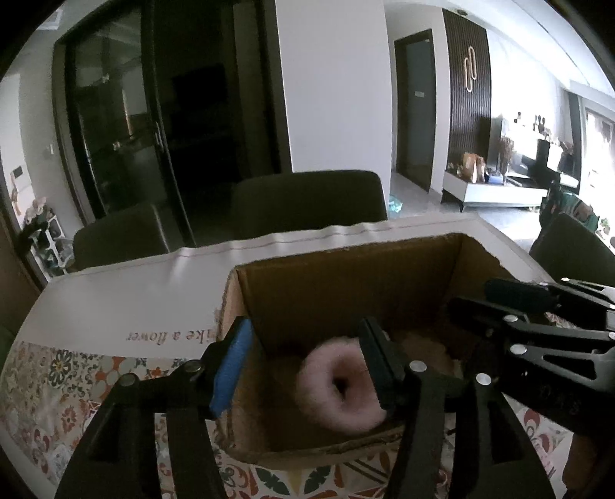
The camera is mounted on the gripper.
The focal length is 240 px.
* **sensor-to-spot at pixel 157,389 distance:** 6 cm.
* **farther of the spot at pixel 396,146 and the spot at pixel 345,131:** The spot at pixel 396,146.
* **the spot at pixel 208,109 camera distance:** 109 cm.
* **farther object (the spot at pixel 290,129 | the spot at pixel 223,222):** The spot at pixel 223,222.
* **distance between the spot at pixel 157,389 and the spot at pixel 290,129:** 127 cm.
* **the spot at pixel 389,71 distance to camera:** 93 cm.
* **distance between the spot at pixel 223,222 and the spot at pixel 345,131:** 98 cm.
